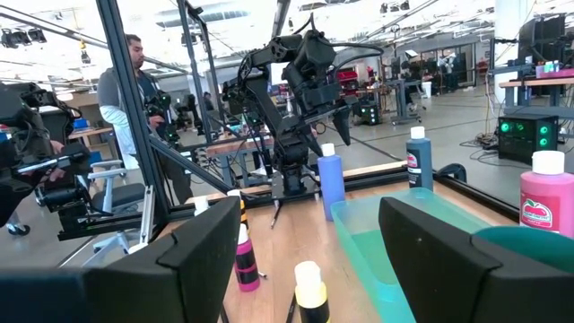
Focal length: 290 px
how much to nudge the hand left or right for the pink bottle at <547, 184>
No need to be exact.
right 29 cm
Determine whether the yellow bottle at <309, 288> is within 30 cm of the end-effector fingertips.
yep
What distance along the pointing axis separates the jaws from the pink bottle at <547, 184>? No need to be exact.
about 20 cm
